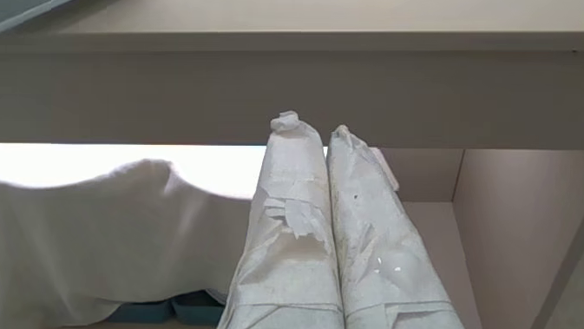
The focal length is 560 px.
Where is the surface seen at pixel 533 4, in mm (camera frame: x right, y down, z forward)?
(169, -112, 404)

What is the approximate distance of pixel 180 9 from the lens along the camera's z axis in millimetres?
410

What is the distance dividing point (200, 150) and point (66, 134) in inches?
8.62

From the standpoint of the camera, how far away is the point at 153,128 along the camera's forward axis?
0.443m

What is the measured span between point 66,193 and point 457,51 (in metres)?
0.469

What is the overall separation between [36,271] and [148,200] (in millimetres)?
191

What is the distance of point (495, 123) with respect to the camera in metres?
0.433

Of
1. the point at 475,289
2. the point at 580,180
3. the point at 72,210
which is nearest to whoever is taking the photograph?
the point at 580,180

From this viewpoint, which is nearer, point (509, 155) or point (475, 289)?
point (509, 155)

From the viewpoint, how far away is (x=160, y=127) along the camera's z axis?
0.443 meters

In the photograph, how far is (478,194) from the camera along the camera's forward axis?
812mm

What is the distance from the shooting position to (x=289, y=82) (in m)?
0.409

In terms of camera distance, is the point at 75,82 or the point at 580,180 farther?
the point at 580,180

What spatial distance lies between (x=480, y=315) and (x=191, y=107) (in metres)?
0.557

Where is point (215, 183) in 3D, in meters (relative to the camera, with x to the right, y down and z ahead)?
(-0.087, 0.022, 0.629)

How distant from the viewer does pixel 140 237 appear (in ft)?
2.223

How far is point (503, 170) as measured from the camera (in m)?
0.704

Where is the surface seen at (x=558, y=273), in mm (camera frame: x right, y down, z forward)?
(258, 105, 547)

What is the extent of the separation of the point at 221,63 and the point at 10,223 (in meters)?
0.425

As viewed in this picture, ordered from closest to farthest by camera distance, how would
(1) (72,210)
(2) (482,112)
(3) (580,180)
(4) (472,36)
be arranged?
1. (4) (472,36)
2. (2) (482,112)
3. (3) (580,180)
4. (1) (72,210)

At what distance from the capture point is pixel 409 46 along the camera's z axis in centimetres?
38.2

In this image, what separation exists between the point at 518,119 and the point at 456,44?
0.299ft

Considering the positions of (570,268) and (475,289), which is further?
(475,289)
